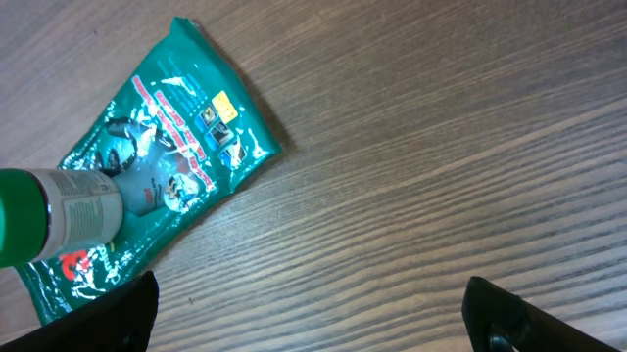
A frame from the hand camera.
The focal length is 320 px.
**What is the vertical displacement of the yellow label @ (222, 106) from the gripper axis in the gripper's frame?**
Up by 2.3 centimeters

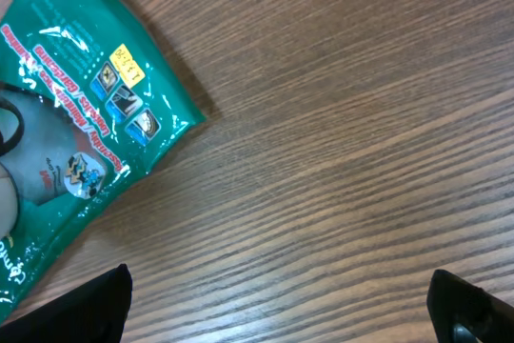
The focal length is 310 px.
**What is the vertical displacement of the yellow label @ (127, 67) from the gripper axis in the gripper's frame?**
Up by 5.3 centimeters

